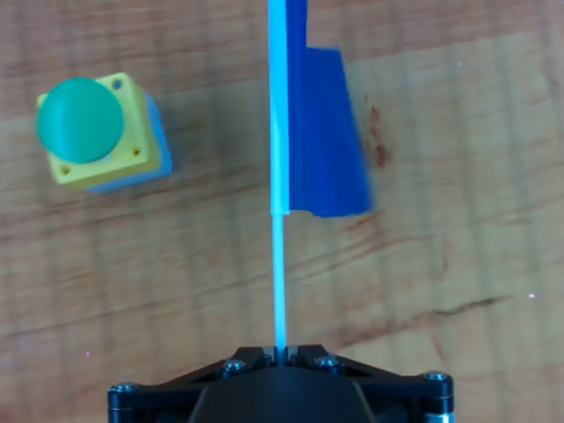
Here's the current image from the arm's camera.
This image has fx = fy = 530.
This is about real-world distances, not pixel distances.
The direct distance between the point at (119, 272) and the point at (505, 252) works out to 12.7 in.
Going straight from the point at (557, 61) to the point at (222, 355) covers 14.5 in.
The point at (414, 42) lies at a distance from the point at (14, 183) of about 14.3 in.
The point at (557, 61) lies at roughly 17.3 in from the camera.
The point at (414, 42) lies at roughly 17.6 in from the camera.
